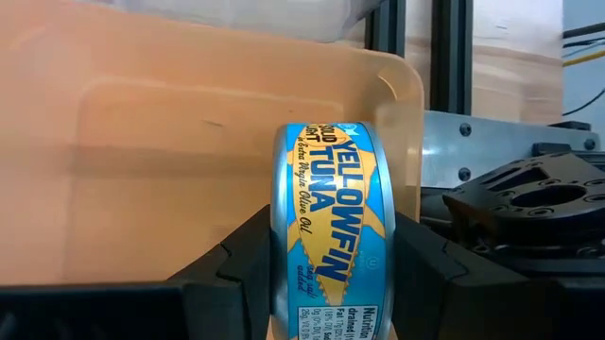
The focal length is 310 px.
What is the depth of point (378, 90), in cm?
17.3
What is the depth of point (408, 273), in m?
0.07
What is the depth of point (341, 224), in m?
0.08
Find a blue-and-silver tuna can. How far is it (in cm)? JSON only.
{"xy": [330, 235], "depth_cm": 8.1}
